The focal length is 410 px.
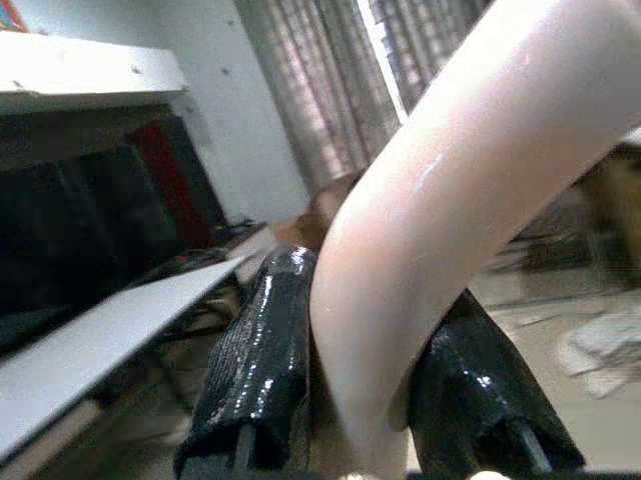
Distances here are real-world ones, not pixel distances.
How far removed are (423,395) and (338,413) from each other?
0.54 inches

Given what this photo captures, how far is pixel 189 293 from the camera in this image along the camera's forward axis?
3.028ft

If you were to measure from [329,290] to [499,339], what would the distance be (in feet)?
0.09

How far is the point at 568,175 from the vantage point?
62 millimetres

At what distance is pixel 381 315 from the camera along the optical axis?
0.06m

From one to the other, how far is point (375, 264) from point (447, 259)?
0.034ft

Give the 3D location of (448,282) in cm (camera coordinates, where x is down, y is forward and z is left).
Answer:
(0.7, 6.0, -1.9)

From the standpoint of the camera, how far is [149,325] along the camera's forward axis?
86.0cm

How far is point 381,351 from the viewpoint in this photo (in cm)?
6.2

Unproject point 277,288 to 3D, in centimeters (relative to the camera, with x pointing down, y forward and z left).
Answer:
(0.9, 6.4, 0.7)

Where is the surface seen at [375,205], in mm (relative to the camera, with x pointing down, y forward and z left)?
(-4, 60, -8)

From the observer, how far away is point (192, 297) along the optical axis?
898mm

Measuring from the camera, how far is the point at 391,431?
6.6 centimetres

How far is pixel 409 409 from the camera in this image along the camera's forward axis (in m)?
0.07

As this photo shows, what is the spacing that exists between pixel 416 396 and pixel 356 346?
0.043 ft

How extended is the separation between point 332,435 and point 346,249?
0.099 feet

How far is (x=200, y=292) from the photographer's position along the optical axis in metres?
0.90
